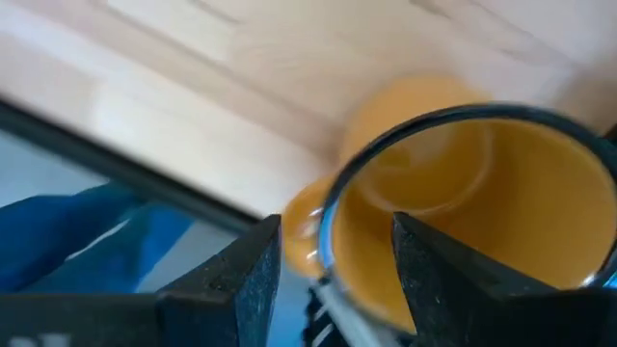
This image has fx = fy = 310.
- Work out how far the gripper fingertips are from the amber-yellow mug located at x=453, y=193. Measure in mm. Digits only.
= 119
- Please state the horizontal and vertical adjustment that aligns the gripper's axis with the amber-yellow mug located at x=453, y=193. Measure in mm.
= 80 to the right, 24 down
